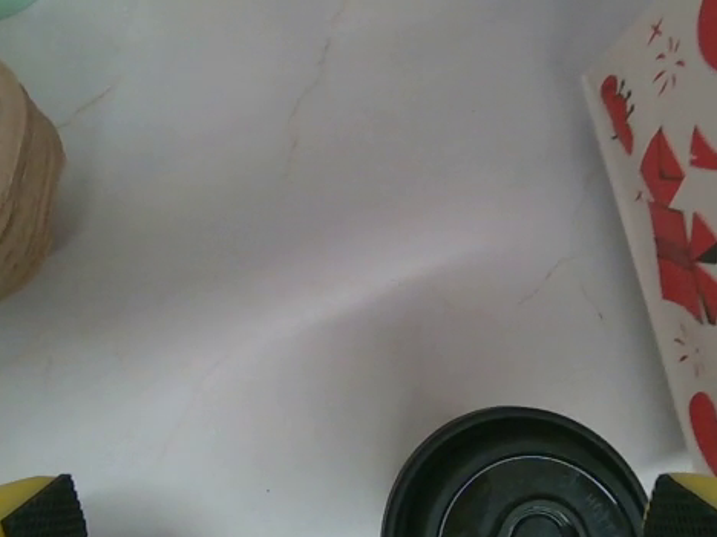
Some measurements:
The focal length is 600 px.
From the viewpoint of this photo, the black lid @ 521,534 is 7.1 inches away.
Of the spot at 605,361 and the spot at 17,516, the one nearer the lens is the spot at 17,516.
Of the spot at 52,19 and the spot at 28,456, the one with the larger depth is the spot at 52,19.
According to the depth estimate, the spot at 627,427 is 12.0 inches from the camera.
